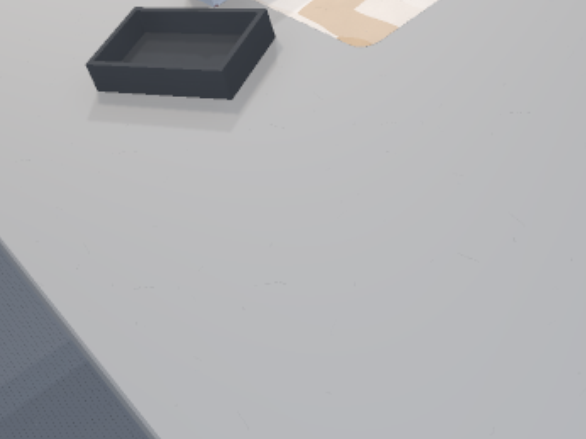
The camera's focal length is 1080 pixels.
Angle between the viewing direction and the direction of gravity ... 49°
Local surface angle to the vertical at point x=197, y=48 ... 90°
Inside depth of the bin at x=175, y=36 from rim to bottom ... 2.2 centimeters
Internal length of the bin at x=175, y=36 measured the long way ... 11.8 centimeters
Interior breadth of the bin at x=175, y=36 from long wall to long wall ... 7.0 centimeters
